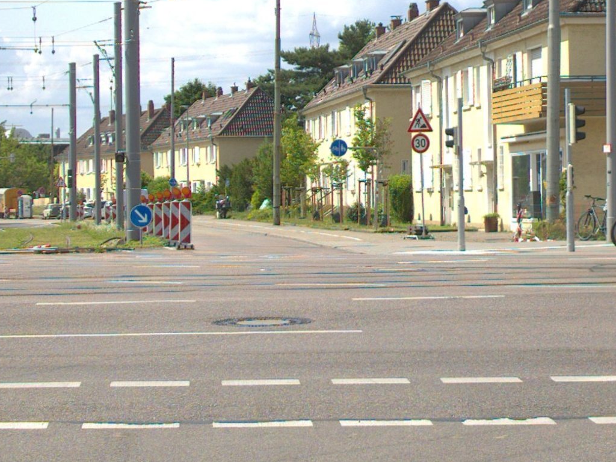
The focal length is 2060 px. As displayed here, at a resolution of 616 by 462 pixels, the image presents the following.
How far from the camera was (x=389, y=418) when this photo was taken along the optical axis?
11683 millimetres

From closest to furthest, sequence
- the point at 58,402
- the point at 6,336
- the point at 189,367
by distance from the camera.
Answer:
the point at 58,402, the point at 189,367, the point at 6,336

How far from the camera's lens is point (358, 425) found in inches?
448

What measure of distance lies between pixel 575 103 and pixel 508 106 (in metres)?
16.7

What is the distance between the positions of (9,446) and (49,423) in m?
0.90

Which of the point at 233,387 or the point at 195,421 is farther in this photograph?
the point at 233,387

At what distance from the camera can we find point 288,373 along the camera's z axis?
1371 centimetres

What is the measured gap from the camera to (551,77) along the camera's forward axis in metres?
64.3

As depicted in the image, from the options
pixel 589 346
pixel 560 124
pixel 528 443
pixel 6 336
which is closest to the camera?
pixel 528 443

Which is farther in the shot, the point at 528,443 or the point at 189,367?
the point at 189,367

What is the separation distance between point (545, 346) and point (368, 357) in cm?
137

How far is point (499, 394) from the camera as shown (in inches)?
500

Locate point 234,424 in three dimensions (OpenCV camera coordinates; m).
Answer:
(-0.41, 1.09, 11.72)

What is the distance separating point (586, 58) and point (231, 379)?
4671 centimetres

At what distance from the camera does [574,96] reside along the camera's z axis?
5383cm

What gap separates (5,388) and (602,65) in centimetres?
4746

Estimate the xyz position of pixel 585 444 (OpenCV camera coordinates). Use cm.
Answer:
(144, 111, 1075)

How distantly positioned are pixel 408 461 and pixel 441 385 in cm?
264

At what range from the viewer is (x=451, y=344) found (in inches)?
605

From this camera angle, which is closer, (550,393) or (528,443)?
(528,443)

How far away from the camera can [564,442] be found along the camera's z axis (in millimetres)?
10803

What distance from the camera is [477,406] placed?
39.5 ft

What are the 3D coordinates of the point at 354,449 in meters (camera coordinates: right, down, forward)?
(0.23, 1.11, 10.54)
